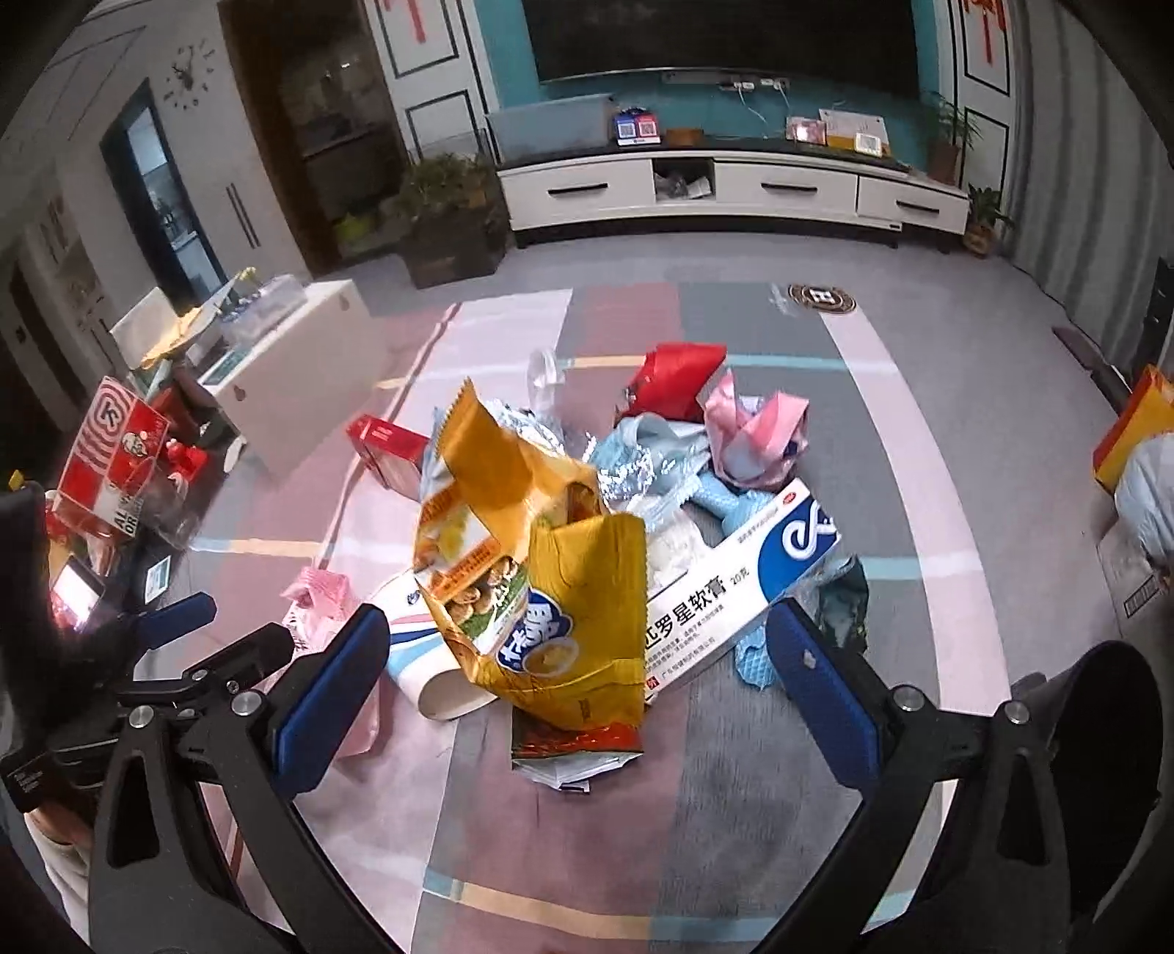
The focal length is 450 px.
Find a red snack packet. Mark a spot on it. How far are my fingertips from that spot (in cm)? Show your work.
Where the fingertips would meet: pixel (585, 602), depth: about 12.9 cm
Red snack packet: pixel (666, 385), depth: about 28.2 cm
Forward = object depth - fingertip depth = 28.2 - 12.9 = 15.3 cm
Right of the fingertips: about 5.3 cm
Down from the fingertips: about -9.5 cm
Straight-line distance = sqrt(forward^2 + right^2 + down^2) = sqrt(15.3^2 + 5.3^2 + (-9.5)^2) = 18.8 cm
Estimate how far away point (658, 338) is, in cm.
42.2
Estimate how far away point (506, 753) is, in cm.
20.7
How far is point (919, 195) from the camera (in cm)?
120.5
